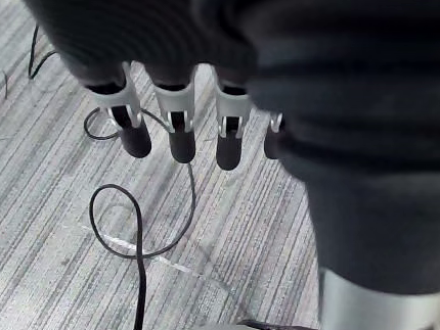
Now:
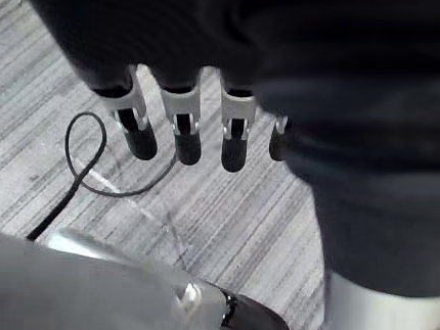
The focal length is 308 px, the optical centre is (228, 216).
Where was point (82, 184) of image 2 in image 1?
[114, 253]
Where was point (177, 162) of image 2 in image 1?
[196, 207]
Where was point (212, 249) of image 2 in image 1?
[253, 287]
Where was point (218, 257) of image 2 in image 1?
[262, 293]
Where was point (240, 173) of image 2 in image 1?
[258, 201]
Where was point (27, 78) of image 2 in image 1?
[32, 166]
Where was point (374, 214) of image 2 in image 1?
on the gripper
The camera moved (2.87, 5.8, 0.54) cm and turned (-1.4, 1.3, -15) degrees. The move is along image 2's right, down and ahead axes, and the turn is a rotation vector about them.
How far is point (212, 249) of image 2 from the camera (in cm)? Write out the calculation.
In image 1: (253, 287)
Lens distortion: small
Without the rotation = (253, 287) rotated by (1.4, -1.3, 15) degrees = (228, 282)
Parallax in y = 282 − 249 = 33 px
Pixels from centre = 282 − 216 = 66 px
Depth = (focal length × move down − pixels from centre × move ahead) / parallax = (308 × 5.8 − 66 × 0.54) / 33 = (1786.4 − 35.64) / 33 = 1750.76 / 33 = 53.1 cm
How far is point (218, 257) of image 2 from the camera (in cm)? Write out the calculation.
In image 1: (262, 293)
Lens distortion: small
Without the rotation = (262, 293) rotated by (1.4, -1.3, 15) degrees = (235, 290)
Parallax in y = 290 − 257 = 33 px
Pixels from centre = 290 − 216 = 74 px
Depth = (focal length × move down − pixels from centre × move ahead) / parallax = (308 × 5.8 − 74 × 0.54) / 33 = (1786.4 − 39.96) / 33 = 1746.44 / 33 = 52.9 cm
